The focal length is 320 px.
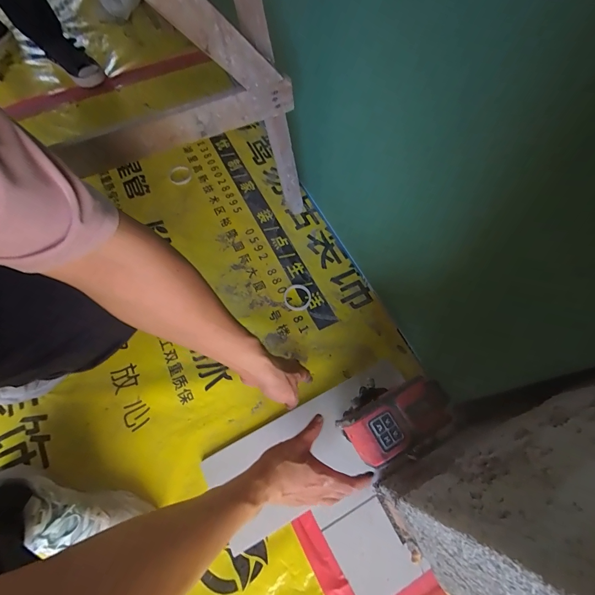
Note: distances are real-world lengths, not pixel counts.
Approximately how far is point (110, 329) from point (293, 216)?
1.632 feet

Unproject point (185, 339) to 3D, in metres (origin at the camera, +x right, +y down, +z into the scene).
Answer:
(-0.130, 0.049, 0.372)

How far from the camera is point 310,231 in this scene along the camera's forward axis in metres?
0.755

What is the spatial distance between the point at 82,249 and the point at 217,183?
23.04 inches

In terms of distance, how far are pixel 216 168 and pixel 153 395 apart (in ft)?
1.847

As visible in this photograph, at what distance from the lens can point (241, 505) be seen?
0.346 meters

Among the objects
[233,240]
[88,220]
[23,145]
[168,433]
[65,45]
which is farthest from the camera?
[65,45]

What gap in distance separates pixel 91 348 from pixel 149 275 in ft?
0.498

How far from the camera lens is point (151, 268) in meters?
0.309

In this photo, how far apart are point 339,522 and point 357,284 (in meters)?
0.444

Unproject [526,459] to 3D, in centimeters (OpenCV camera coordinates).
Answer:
(19.1, 13.5, 26.6)

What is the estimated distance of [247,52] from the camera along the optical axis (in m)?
0.463

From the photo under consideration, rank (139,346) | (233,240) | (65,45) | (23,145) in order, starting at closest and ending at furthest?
(23,145) < (139,346) < (233,240) < (65,45)

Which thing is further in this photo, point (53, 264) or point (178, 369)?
point (178, 369)

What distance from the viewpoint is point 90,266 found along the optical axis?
0.289 meters

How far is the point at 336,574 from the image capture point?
0.501 metres

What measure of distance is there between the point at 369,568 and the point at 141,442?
43.7cm

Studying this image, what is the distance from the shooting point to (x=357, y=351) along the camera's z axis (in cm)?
64.2

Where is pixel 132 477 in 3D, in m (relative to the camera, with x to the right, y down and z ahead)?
(-0.284, 0.311, 0.549)

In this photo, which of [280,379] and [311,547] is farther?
[311,547]

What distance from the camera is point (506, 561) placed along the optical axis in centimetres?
17.0

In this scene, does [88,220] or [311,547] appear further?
[311,547]

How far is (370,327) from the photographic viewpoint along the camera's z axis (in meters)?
0.661
